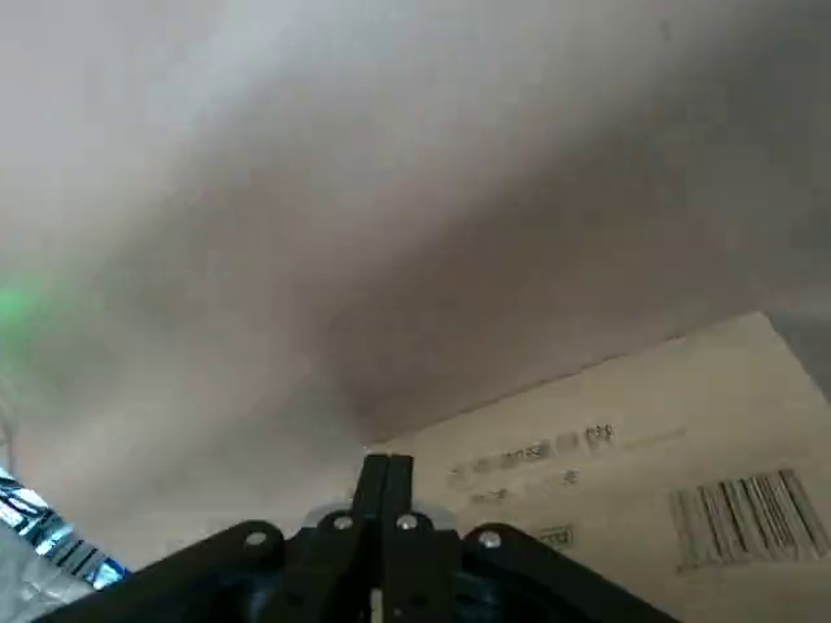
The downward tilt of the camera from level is 59 degrees.
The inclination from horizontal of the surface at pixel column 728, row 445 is 90 degrees.
